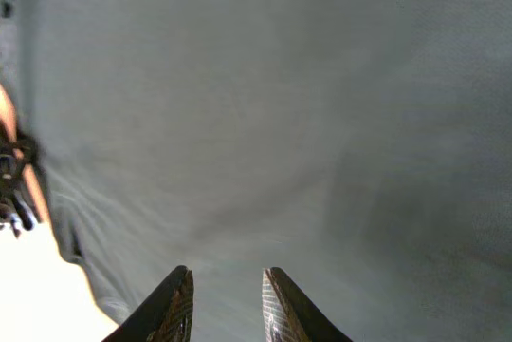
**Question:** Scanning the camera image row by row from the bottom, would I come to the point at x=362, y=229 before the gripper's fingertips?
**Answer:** nope

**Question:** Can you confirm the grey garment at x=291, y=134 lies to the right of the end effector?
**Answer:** yep

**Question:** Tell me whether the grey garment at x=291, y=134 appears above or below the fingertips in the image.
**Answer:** above

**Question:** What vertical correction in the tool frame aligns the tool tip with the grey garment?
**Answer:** up by 2.6 cm

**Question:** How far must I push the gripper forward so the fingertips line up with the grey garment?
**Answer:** about 6.8 cm

